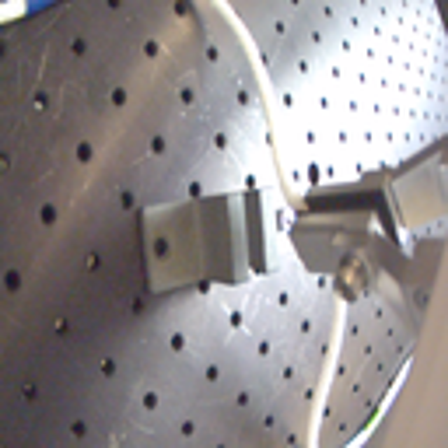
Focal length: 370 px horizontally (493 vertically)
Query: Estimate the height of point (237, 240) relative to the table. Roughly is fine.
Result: about 1 inch
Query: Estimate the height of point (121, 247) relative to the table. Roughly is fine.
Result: about 0 inches
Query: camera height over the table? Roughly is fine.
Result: about 6 inches
